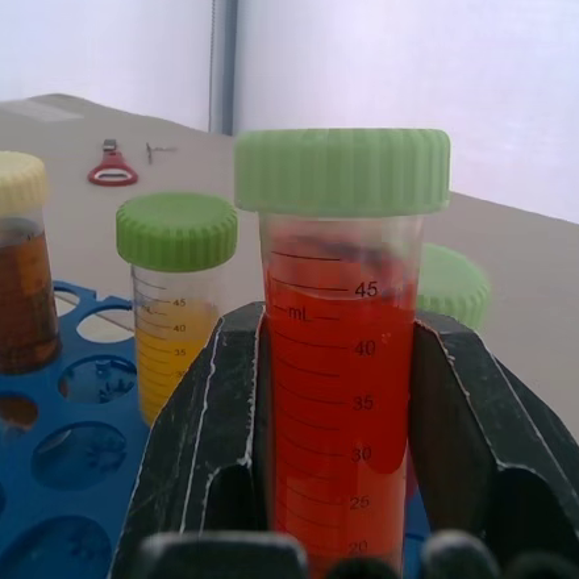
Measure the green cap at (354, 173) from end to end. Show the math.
Physical size: about 3.1 cm
Opposite edges: (236, 173), (448, 173)
Size in pixels = 448 - 236 = 212 px
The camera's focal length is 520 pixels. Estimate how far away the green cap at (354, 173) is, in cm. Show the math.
Distance = focal length * physical size / size in pixels = 520 * 3.1 / 212 = 7.6 cm
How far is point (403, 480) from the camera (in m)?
0.094
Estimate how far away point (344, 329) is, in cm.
7.7
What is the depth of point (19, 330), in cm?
17.2
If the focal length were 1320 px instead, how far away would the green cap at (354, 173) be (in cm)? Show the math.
Distance = focal length * physical size / size in pixels = 1320 * 3.1 / 212 = 19.3 cm
